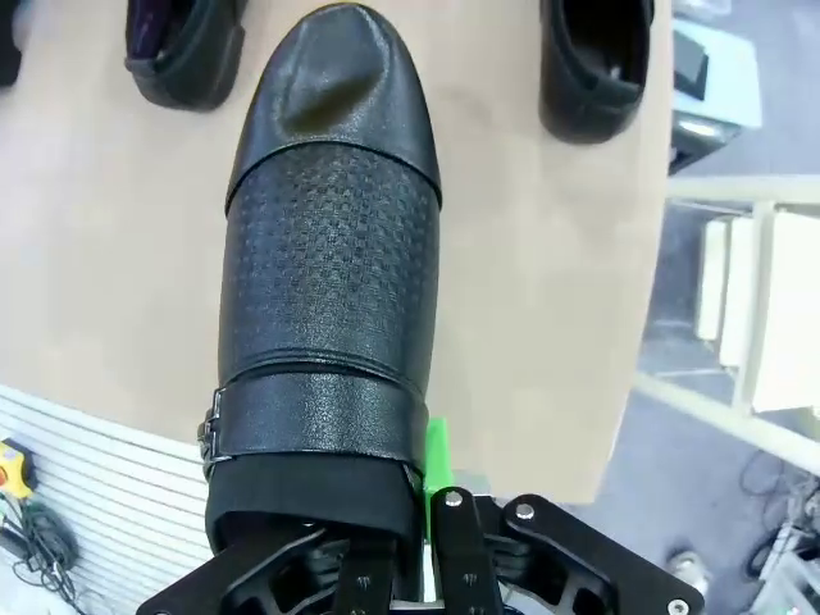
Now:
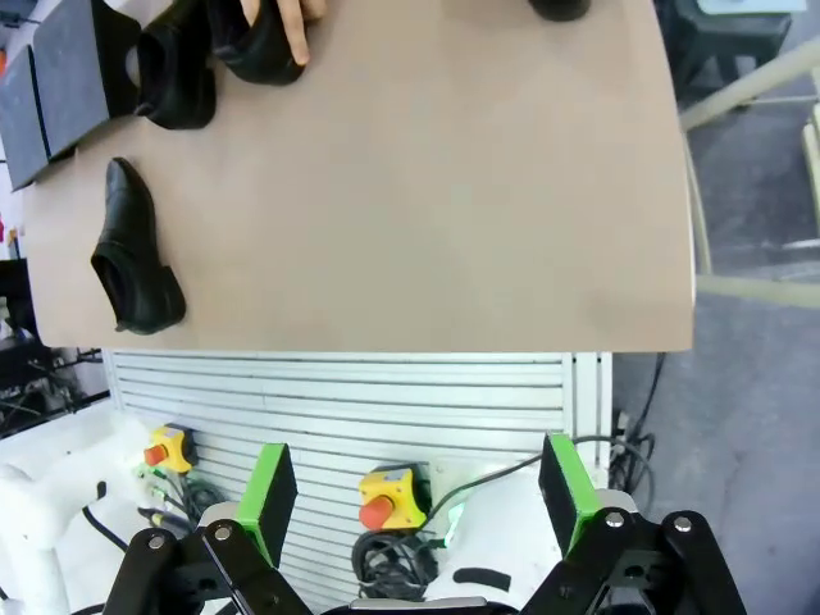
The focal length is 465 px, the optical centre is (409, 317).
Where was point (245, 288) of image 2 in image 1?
[109, 352]
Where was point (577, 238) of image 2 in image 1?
[515, 391]
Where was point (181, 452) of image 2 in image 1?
[20, 476]
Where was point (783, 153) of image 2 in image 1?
[677, 235]
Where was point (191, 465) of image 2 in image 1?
[31, 489]
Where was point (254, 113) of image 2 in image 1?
[150, 132]
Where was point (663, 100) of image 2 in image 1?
[647, 263]
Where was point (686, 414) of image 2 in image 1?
hidden
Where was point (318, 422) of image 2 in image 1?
[173, 477]
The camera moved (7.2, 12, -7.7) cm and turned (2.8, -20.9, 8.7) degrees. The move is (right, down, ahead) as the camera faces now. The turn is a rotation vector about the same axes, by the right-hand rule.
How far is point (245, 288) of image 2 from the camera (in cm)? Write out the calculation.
Same point in image 1: (109, 352)
Lens distortion: too large to triangulate
Depth by eye: about 53.2 cm
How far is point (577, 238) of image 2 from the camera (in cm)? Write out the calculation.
Same point in image 1: (515, 391)
Lens distortion: too large to triangulate
Depth by eye: about 38.0 cm
